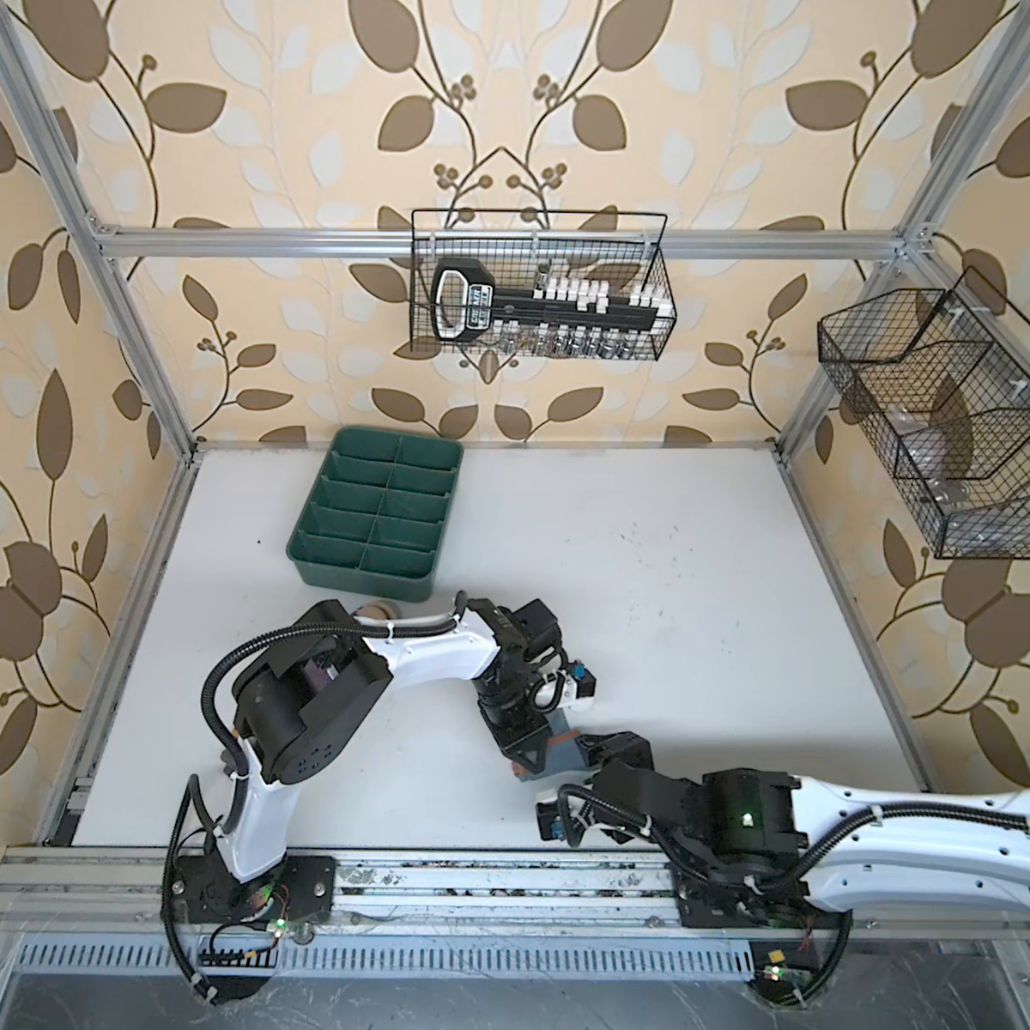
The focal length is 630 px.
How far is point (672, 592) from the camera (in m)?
1.035
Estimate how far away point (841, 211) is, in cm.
90.9
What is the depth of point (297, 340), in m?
1.084
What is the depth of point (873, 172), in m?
0.865
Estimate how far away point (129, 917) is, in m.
0.736
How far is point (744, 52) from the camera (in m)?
0.766
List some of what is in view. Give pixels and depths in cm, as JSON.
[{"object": "black socket set holder", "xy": [556, 315], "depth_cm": 84.7}]
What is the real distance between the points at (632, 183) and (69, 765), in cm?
113.7
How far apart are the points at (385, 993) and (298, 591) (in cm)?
54.3
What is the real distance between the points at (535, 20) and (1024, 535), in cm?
78.6
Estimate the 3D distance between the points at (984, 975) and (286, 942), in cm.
78.2
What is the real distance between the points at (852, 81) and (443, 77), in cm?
51.0
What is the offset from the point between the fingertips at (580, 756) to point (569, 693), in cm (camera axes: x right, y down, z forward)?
-1.2, -7.6, 0.7
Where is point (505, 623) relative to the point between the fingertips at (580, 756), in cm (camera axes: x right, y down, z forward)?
-10.1, -18.1, -8.7
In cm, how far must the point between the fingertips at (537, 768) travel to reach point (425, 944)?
23.9
